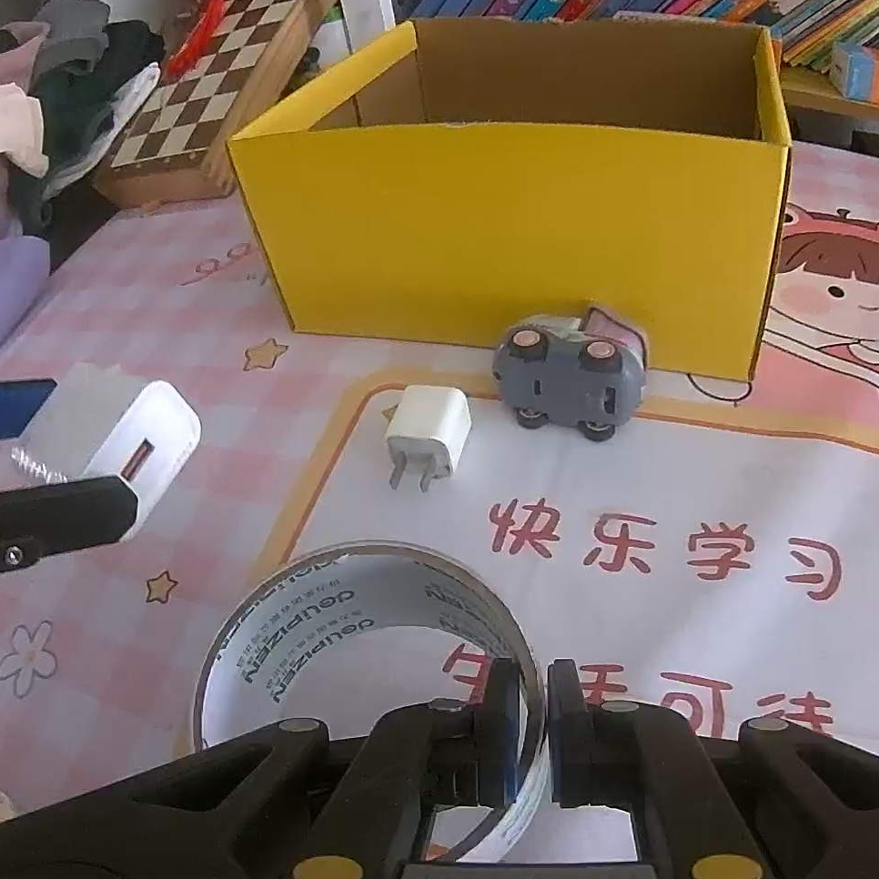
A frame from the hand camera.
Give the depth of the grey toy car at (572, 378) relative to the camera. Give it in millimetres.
264 mm.
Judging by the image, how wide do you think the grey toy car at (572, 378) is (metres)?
0.06 m.
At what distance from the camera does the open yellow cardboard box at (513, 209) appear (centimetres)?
25 cm.
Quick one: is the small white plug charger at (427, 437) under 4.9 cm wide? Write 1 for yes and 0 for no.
1
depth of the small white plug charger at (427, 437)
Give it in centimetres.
26 cm.
